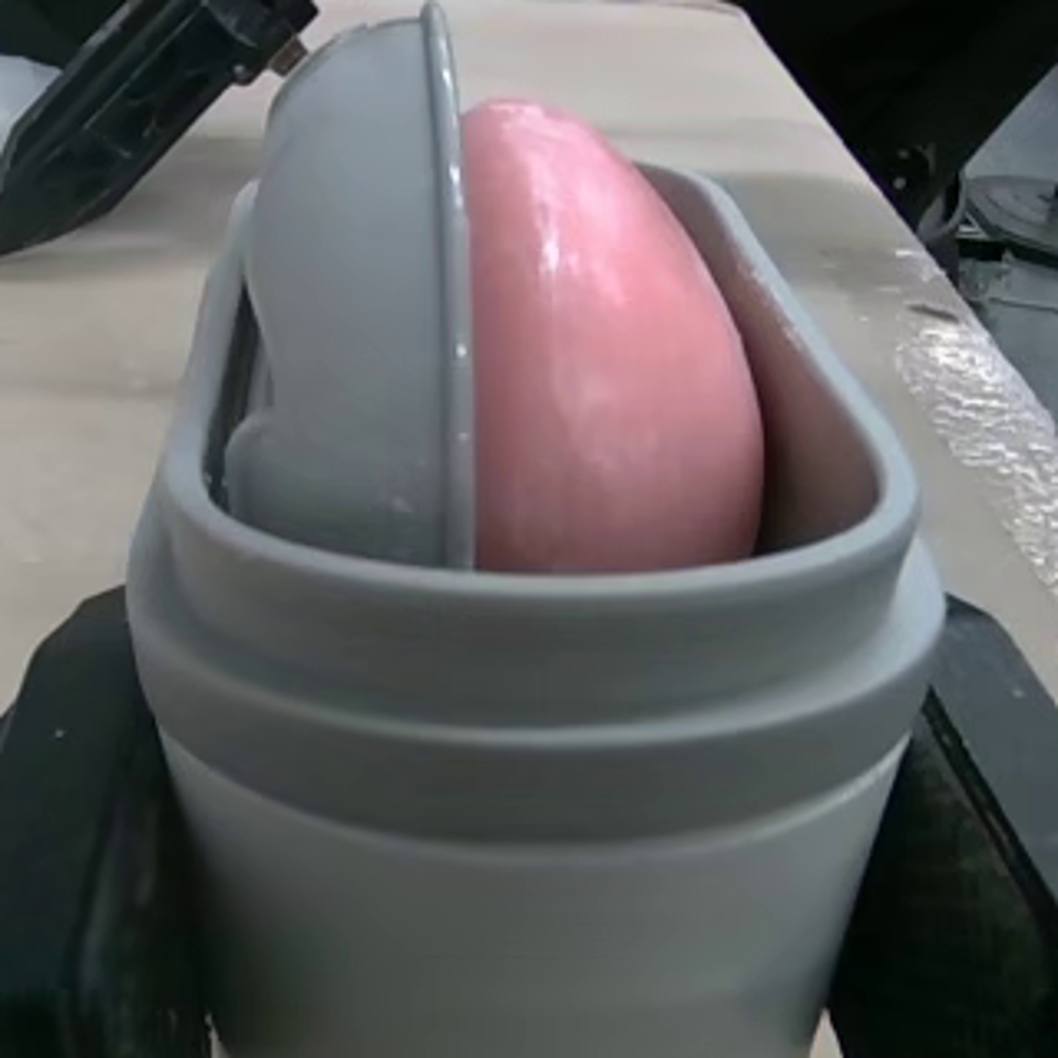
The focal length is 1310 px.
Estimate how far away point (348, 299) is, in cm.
6.6
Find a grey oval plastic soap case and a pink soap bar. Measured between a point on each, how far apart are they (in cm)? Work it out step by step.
Grey oval plastic soap case: pixel (533, 834), depth ≈ 5.9 cm
Pink soap bar: pixel (623, 431), depth ≈ 6.6 cm
Gap across the image ≈ 1.9 cm
Depth gap = 6.6 - 5.9 = 0.7 cm
Total distance = √(gap across the image² + depth gap²) = √(1.9² + 0.7²) = 2.0 cm
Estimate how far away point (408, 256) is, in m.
0.066
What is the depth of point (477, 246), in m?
0.070
